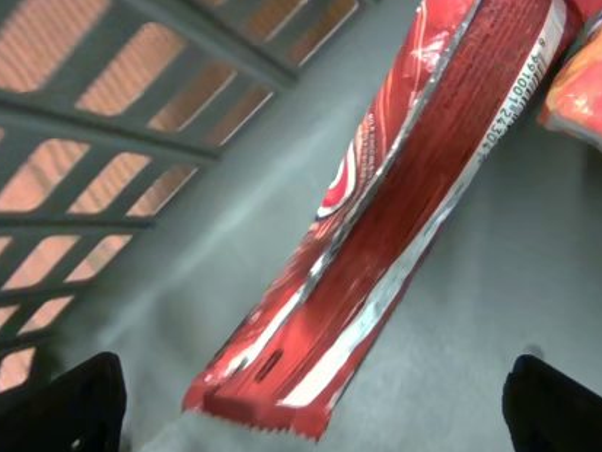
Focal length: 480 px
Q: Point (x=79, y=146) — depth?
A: 114 mm.
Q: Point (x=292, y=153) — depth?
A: 166 mm.
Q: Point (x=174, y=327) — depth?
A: 191 mm.
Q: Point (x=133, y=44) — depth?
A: 98 mm.
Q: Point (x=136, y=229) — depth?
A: 166 mm.
